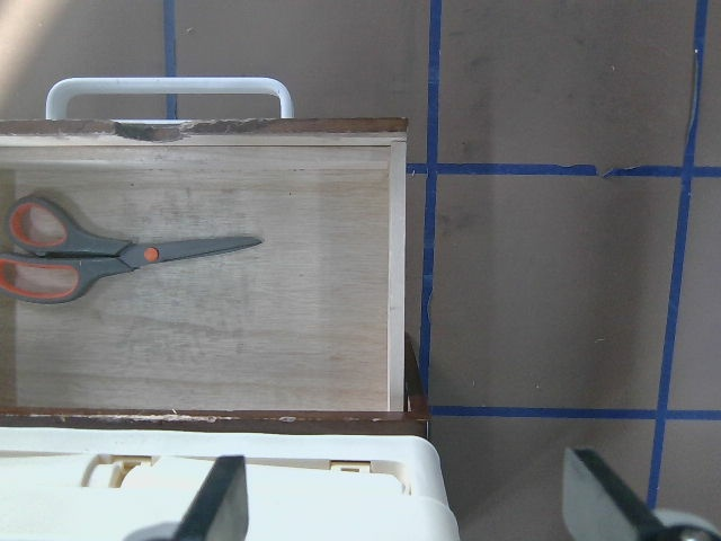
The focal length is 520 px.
Please state the horizontal and vertical adjustment that aligns the gripper's axis with the handle at pixel (41, 281).
0.249 metres left and 0.028 metres up
How far ahead of the fingertips, along the gripper's axis, is the handle at pixel (41, 281)?
0.222 metres
